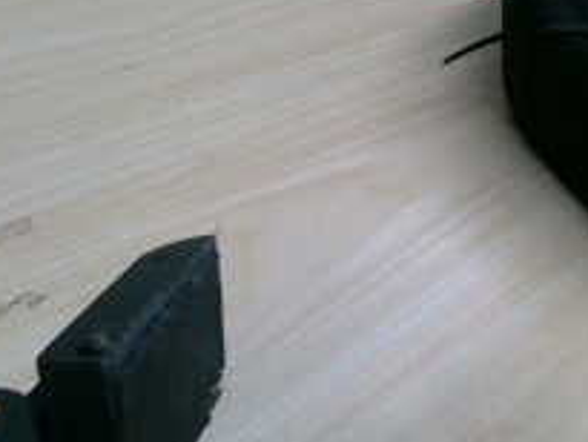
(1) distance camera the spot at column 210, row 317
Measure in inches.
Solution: 3.7
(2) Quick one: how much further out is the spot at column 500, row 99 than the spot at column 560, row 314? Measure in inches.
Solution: 2.8
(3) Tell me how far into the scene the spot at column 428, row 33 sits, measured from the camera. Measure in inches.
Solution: 10.9
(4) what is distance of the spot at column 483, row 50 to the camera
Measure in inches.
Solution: 10.6
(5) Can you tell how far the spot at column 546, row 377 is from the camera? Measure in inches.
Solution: 6.3
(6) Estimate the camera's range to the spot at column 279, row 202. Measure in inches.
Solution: 7.9
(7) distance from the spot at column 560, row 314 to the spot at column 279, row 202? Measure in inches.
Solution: 3.7
